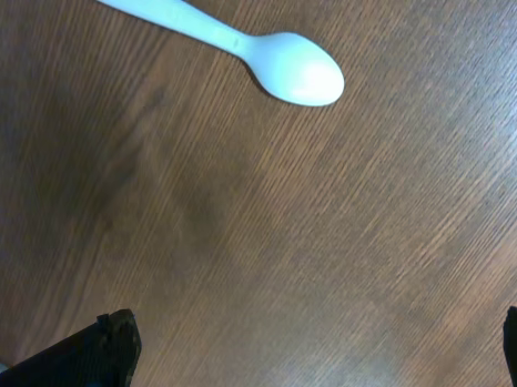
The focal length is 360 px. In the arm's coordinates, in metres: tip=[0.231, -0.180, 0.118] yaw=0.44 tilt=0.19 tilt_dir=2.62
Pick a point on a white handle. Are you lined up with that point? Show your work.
White handle: pixel (220, 38)
Spot straight below the gripper: (336, 199)
Offset right in the picture ~ -0.064 m
Offset up in the picture ~ 0.091 m
Picture right, in the arm's axes = (cos(yaw), sin(yaw)) = (cos(0.44), sin(0.44)) = (0.905, 0.426)
Picture up, in the arm's axes = (-sin(yaw), cos(yaw)) = (-0.426, 0.905)
Move = offset right * picture right + offset up * picture up = -0.064 * (0.905, 0.426) + 0.091 * (-0.426, 0.905) = (-0.097, 0.055) m
Goal = tip + move = (0.231, -0.180) + (-0.097, 0.055) = (0.134, -0.125) m
Length of the move = sqrt((-0.097)**2 + 0.055**2) = 0.112 m
Lined up (within 0.02 m)? 0.112 >= 0.02, so no
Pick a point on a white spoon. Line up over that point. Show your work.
White spoon: pixel (296, 71)
Spot straight below the gripper: (336, 199)
Offset right in the picture ~ -0.021 m
Offset up in the picture ~ 0.072 m
Picture right, in the arm's axes = (cos(yaw), sin(yaw)) = (cos(0.44), sin(0.44)) = (0.905, 0.426)
Picture up, in the arm's axes = (-sin(yaw), cos(yaw)) = (-0.426, 0.905)
Move = offset right * picture right + offset up * picture up = -0.021 * (0.905, 0.426) + 0.072 * (-0.426, 0.905) = (-0.050, 0.056) m
Goal = tip + move = (0.231, -0.180) + (-0.050, 0.056) = (0.181, -0.124) m
Length of the move = sqrt((-0.050)**2 + 0.056**2) = 0.075 m
Lined up before the move (within 0.02 m)? 0.075 >= 0.02, so no
